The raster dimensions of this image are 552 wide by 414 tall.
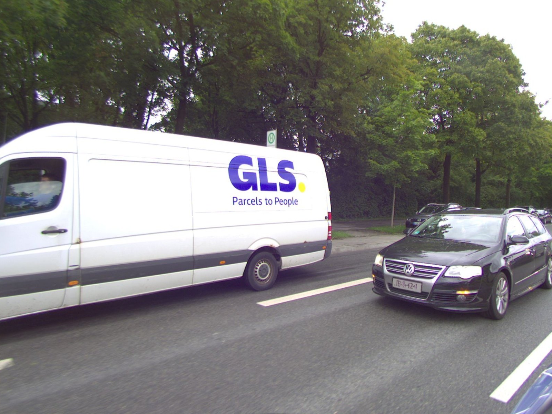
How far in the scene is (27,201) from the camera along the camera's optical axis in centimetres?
406

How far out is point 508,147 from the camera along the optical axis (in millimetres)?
20916

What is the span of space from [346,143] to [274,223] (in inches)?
668

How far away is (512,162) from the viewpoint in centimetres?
2608

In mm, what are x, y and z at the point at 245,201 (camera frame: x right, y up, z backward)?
(-521, 89, -5921)

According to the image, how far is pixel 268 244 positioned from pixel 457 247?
3007 mm

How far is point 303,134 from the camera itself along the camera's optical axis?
53.6 feet

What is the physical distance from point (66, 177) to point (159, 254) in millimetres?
1541

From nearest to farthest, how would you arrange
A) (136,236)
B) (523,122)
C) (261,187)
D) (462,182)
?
(136,236) < (261,187) < (523,122) < (462,182)

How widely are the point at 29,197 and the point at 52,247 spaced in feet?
2.14

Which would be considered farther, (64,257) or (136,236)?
(136,236)

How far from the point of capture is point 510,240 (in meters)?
4.98

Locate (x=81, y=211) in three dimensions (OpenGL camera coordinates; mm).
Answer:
(-2417, -56, -4285)

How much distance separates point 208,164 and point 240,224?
111 cm

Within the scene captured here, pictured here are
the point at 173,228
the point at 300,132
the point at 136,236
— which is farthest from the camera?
the point at 300,132

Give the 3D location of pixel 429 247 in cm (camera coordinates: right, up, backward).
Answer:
(221, -56, -492)

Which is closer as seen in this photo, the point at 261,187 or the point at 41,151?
the point at 41,151

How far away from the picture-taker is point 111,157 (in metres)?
4.61

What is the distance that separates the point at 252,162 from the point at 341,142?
14179mm

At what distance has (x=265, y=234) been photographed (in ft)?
20.1

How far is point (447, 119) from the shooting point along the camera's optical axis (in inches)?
819

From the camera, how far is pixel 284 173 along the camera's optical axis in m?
6.57

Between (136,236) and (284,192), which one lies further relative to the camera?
(284,192)
